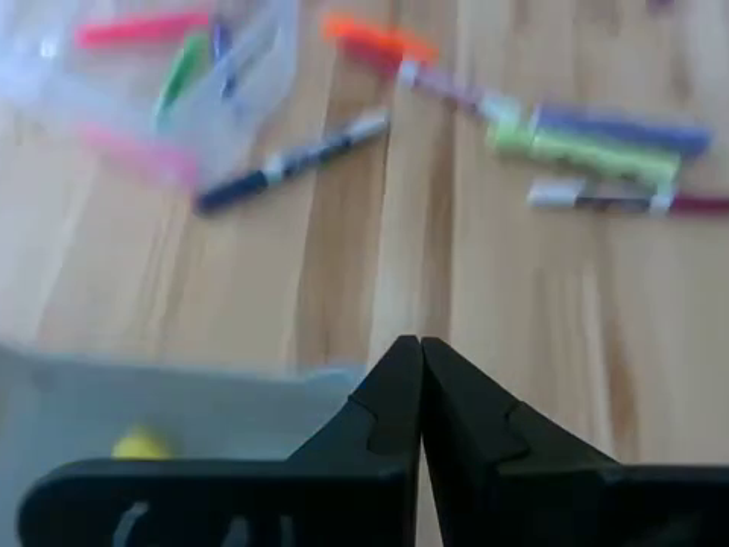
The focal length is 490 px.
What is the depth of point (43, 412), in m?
0.240
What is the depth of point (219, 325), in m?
0.265
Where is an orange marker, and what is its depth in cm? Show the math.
Position in the image: (342, 28)
Edge pixels: (324, 23), (436, 51)
Size in pixels = √((436 − 324)² + (51 − 23)²) = 115 px
Real size ≈ 8.4 cm
Depth = focal length × real size / size in pixels = 490 × 8.4 / 115 = 35.8 cm
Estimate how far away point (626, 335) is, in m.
0.278
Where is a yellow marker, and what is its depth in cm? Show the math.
Position in the image: (140, 445)
Edge pixels: (117, 442), (164, 442)
Size in pixels = 164 − 117 = 47 px
Real size ≈ 2.1 cm
Depth = focal length × real size / size in pixels = 490 × 2.1 / 47 = 21.9 cm
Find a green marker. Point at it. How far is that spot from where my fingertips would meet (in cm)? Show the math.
Where the fingertips would meet: pixel (427, 364), depth ≈ 11.0 cm
Green marker: pixel (649, 166), depth ≈ 31.5 cm
Ahead = object depth − fingertip depth = 31.5 − 11.0 = 20.5 cm
Right of the fingertips ≈ 16.2 cm
Down from the fingertips ≈ -9.1 cm
Distance = √(ahead² + right² + down²) = √(20.5² + 16.2² + (-9.1)²) = 27.7 cm
